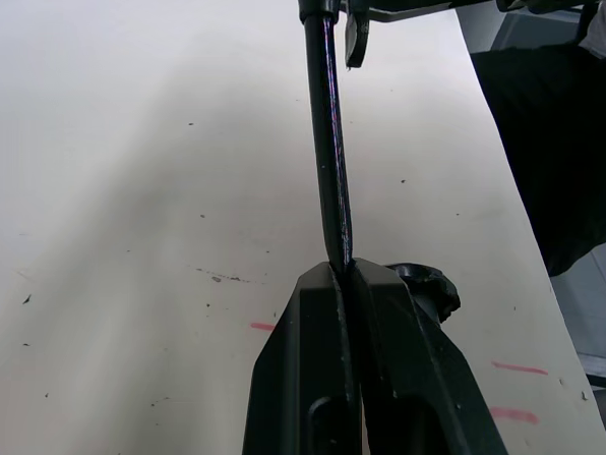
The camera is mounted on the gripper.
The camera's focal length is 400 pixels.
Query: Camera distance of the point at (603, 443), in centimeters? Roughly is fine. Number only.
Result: 14
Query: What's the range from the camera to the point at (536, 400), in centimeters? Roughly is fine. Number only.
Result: 15
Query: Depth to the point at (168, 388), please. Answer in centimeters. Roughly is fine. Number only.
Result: 14
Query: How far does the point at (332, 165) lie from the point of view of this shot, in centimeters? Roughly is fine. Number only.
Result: 10
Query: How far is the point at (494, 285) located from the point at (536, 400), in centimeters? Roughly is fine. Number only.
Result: 5
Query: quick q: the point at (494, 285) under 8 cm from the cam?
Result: No.
